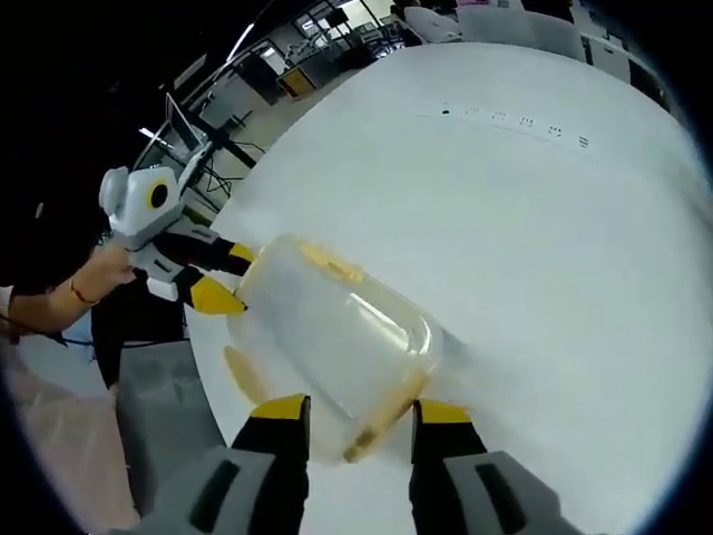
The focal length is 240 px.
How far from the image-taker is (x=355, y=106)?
16.77 inches

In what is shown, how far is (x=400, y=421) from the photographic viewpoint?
165 mm

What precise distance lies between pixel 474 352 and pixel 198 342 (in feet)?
1.471

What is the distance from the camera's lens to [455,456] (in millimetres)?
62

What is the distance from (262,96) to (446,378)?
630.5cm

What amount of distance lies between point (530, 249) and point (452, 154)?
15.5 centimetres

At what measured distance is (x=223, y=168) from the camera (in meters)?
3.317

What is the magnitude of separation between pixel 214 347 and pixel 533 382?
0.421 meters

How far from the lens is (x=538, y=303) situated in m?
0.144

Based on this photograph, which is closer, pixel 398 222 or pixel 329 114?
pixel 398 222

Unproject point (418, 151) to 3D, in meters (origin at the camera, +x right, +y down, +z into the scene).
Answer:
(0.079, -0.181, 0.268)

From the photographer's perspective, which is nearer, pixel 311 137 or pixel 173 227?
pixel 173 227

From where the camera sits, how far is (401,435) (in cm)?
15.9

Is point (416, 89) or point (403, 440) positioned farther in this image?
point (416, 89)

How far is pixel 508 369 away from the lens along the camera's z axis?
14.0 centimetres

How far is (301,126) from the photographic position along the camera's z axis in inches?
20.84

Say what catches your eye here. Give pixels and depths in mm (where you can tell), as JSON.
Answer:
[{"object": "white tabletop", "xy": [535, 224], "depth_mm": 164}, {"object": "yellow latch", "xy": [373, 429]}, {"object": "container", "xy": [344, 318]}]

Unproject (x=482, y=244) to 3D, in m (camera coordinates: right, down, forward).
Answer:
(0.110, -0.038, 0.185)
